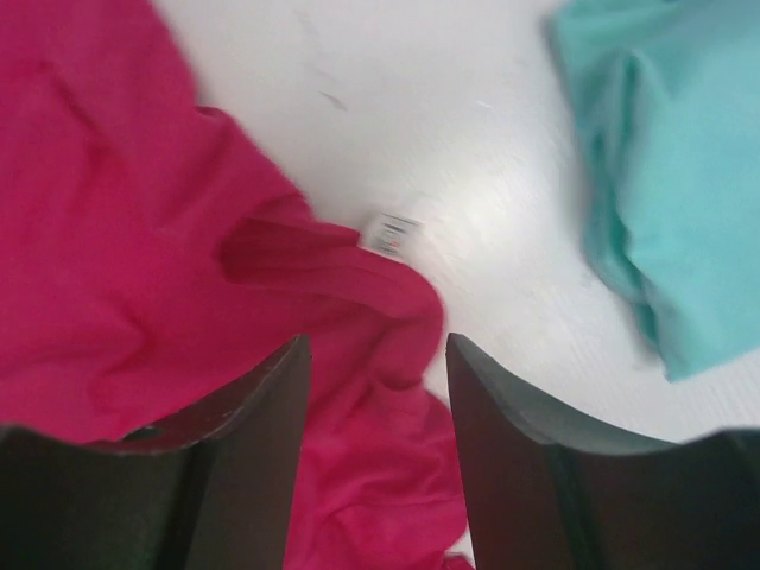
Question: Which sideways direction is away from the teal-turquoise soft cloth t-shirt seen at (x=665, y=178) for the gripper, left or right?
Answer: left

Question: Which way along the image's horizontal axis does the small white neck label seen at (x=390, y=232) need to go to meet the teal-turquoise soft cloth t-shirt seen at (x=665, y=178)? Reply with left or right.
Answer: right

